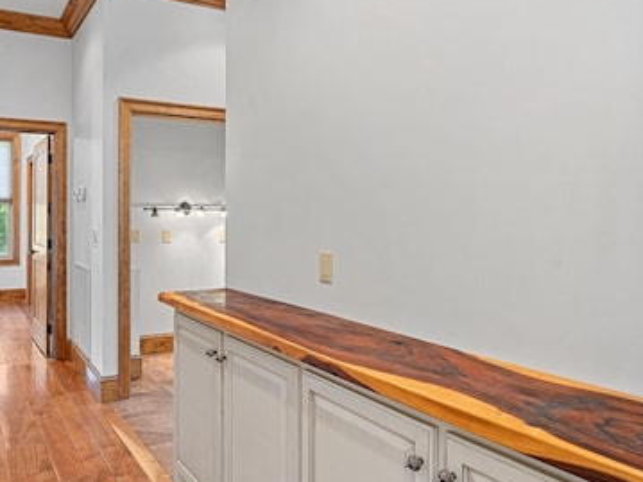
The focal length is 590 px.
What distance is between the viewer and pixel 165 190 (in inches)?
203

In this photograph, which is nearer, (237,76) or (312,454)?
(312,454)

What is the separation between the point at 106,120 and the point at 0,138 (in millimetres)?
4987

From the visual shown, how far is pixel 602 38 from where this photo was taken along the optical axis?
1.29m

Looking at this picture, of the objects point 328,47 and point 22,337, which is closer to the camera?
point 328,47

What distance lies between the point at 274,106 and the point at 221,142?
3.01m

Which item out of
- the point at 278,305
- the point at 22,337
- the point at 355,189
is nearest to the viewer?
the point at 355,189

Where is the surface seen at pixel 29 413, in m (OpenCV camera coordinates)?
(-1.84, 1.08, 3.65)

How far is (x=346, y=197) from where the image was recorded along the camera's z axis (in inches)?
82.0

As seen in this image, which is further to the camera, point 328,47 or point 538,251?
point 328,47

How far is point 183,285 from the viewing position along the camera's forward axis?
5290 mm

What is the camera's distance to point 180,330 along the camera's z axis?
8.46ft

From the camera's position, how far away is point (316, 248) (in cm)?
224

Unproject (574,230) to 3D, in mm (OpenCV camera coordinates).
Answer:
(552, -26, 1363)

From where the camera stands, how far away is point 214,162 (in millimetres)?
5362

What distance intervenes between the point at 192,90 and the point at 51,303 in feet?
7.57

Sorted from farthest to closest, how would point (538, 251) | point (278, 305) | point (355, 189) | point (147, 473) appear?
point (147, 473) > point (278, 305) > point (355, 189) > point (538, 251)

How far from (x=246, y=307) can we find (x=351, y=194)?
0.65m

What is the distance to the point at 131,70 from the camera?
3.91 m

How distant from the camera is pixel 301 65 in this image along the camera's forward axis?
2.32m

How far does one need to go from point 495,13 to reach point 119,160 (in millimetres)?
2997

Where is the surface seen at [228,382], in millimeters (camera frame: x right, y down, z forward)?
(-346, 514, 2174)

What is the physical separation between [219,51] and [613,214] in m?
3.49
